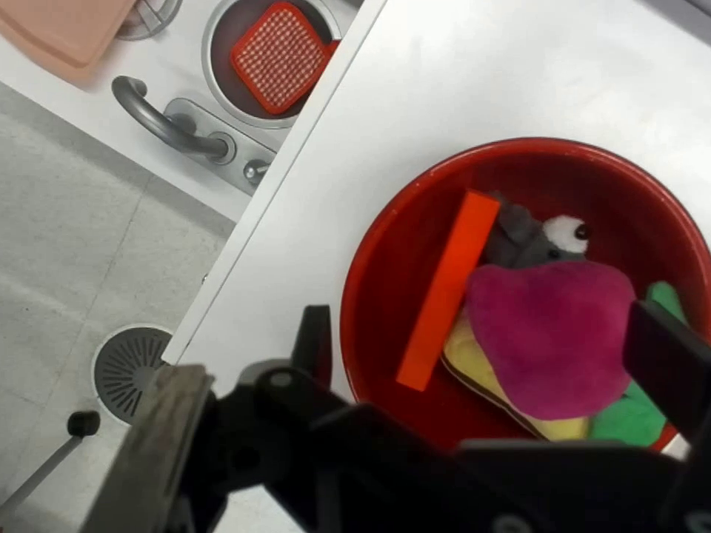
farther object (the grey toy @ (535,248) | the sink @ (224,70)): the sink
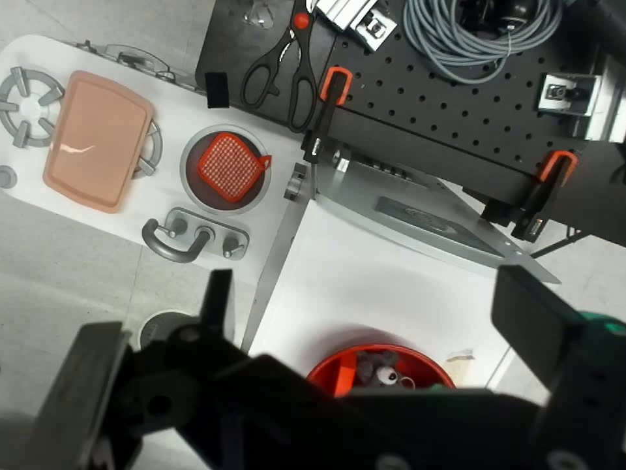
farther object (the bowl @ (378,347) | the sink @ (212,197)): the sink
